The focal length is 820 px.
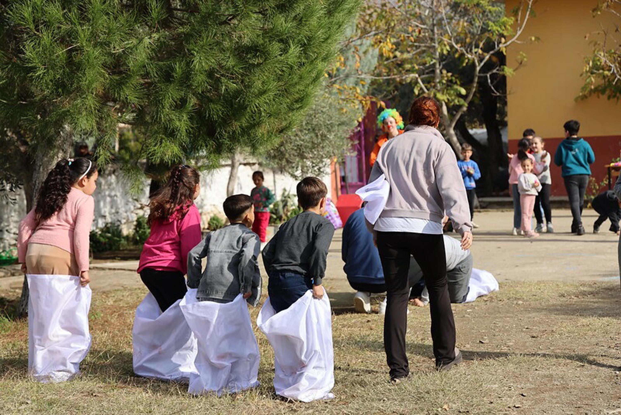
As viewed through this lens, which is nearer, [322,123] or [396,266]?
[396,266]

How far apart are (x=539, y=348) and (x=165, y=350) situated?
8.46ft

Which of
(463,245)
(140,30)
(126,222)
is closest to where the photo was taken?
(463,245)

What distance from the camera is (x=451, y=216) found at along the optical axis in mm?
4617

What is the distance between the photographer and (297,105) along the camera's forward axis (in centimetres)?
666

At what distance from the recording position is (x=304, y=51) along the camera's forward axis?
6.45 m

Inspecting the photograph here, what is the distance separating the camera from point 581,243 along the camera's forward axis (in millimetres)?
10914

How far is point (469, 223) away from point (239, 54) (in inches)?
98.2

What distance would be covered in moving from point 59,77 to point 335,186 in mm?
12218

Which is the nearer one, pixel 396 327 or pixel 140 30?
pixel 396 327

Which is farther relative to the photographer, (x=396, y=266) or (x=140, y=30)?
(x=140, y=30)

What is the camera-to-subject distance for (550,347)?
5711 mm

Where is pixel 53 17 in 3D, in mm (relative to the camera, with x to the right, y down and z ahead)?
(-1728, -1274, 5484)

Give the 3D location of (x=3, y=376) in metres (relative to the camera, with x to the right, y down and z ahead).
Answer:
(-2.05, 1.13, 5.44)

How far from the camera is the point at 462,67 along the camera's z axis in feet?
59.6

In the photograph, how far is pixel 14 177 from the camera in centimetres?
860

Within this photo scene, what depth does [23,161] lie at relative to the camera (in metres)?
8.13

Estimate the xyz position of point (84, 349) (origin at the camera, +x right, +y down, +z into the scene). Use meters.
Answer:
(-1.49, 0.94, 5.38)

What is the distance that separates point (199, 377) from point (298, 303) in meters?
0.82

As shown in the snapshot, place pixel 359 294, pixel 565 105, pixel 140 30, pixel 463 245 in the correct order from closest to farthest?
pixel 463 245
pixel 140 30
pixel 359 294
pixel 565 105

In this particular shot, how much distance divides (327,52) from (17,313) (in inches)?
146

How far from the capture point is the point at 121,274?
390 inches

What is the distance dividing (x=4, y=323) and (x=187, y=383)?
2.57m
